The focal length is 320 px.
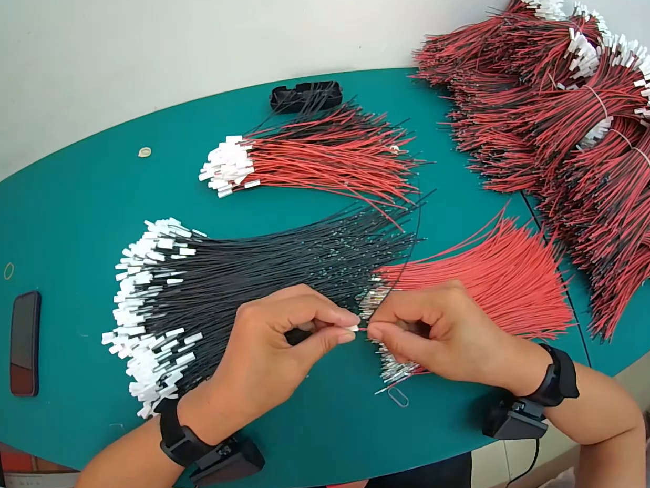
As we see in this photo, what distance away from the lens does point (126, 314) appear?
0.298 metres

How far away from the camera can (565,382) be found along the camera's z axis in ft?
0.624

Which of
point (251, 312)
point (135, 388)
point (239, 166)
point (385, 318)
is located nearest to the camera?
point (251, 312)

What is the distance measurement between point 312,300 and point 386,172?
224 mm

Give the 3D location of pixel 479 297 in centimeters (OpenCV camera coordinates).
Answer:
(15.7, 5.4, 29.8)

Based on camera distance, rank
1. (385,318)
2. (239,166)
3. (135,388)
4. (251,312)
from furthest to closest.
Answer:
(239,166), (135,388), (385,318), (251,312)

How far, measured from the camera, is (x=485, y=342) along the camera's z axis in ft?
0.659

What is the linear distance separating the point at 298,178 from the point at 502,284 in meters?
0.265

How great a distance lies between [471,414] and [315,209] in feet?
0.940

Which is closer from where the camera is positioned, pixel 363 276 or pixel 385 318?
pixel 385 318

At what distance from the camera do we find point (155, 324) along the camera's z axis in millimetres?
292

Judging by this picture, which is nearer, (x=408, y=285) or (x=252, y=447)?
(x=252, y=447)

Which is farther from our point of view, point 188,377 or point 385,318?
point 188,377

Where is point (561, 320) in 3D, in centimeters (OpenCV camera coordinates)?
(26.9, 8.8, 28.7)

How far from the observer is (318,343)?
23.5cm

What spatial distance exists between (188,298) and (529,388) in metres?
0.331

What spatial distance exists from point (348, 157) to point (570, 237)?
1.023 ft

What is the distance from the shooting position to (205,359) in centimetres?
28.0

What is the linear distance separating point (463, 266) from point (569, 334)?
161mm

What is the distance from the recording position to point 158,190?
406 millimetres

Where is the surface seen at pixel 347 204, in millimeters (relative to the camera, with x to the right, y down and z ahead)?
(26, -48, 386)

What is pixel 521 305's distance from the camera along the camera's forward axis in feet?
0.951

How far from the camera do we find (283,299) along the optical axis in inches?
8.89
